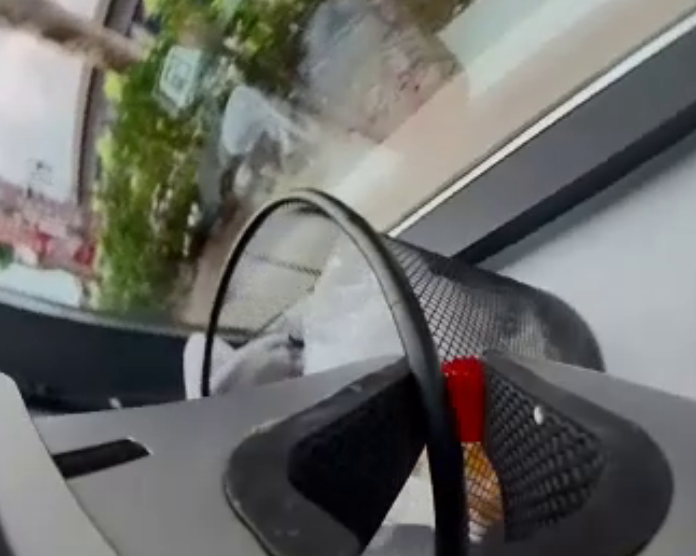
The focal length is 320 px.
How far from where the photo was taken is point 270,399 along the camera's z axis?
0.089 metres

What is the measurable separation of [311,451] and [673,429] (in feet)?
0.260

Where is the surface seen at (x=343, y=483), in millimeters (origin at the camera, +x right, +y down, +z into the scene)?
(-4, 55, 86)

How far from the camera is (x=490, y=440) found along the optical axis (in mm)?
103

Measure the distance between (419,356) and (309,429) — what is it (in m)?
0.040

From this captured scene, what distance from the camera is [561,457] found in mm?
67

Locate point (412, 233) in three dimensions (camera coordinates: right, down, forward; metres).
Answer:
(0.072, -0.049, 0.366)

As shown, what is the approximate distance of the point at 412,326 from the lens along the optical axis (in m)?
0.102

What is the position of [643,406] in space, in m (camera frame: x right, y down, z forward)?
(0.066, 0.036, 0.057)

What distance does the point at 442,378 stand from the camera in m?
0.101

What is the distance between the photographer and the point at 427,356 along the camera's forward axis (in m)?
0.100

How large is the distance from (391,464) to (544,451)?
0.155 ft

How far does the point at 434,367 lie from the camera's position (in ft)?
0.328

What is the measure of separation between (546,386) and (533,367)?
0.012 m

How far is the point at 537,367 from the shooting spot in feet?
0.287

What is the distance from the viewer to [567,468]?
0.211 feet

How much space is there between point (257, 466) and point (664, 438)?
8.3cm
